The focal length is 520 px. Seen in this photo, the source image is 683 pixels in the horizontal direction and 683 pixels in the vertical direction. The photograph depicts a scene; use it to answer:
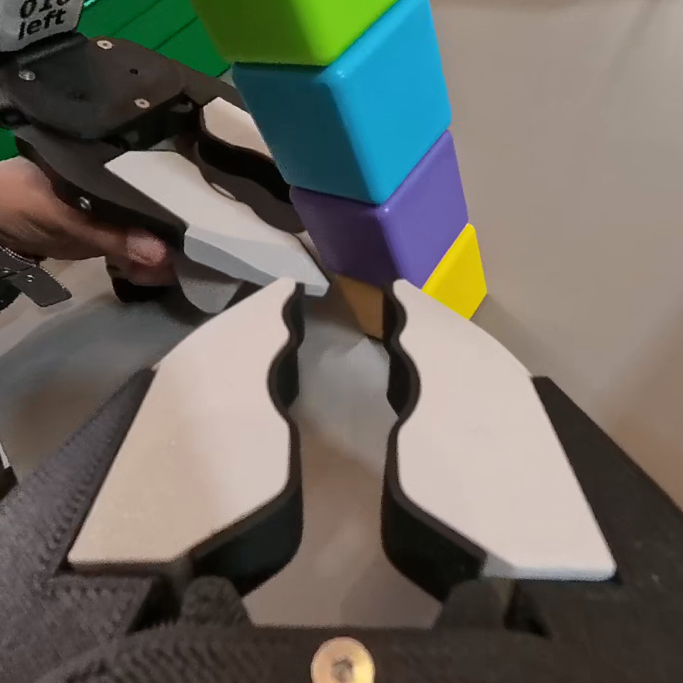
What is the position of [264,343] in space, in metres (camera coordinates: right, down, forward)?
(-0.015, 0.000, 0.104)

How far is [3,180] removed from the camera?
0.767 ft

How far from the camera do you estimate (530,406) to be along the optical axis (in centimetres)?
9.0

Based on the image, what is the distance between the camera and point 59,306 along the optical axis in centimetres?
33.1

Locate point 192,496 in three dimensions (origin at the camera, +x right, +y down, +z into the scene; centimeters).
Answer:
(-2.1, 2.1, 7.4)

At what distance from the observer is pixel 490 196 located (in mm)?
256

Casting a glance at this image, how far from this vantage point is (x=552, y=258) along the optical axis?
22.1cm

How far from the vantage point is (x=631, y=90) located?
10.46 inches

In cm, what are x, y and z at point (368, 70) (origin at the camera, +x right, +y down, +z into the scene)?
(0.7, -7.0, 12.9)

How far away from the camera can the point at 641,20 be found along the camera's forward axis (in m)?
0.300

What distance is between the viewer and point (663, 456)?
0.535 ft

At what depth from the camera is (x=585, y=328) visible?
0.646 feet
